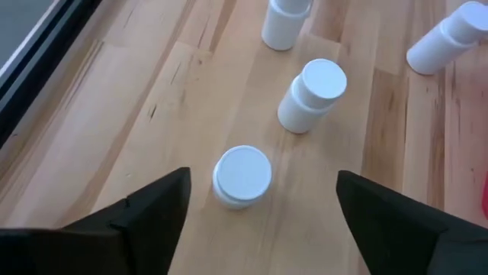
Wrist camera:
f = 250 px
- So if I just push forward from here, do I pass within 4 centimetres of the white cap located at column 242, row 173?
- Yes
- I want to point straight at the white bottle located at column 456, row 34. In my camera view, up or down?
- Up
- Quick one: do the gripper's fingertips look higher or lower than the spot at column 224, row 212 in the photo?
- Higher
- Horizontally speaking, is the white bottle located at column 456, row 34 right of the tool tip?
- Yes
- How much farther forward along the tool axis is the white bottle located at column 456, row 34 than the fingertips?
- 16.2 centimetres
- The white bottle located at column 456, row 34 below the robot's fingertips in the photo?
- No
